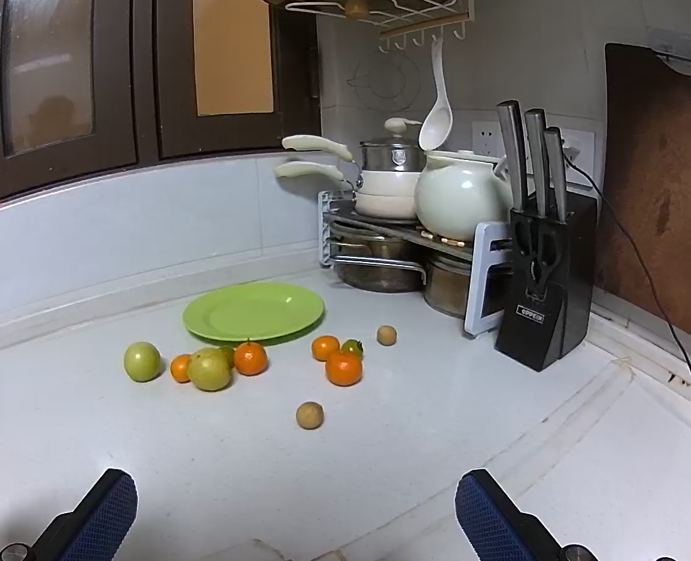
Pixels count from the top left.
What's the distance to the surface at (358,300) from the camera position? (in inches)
27.0 in.
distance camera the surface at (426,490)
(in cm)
28.5 cm.
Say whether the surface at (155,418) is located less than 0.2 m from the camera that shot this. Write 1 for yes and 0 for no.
0
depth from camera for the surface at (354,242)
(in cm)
70.4 cm.
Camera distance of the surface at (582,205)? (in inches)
17.0 in.
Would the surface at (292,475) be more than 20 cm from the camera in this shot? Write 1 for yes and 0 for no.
1
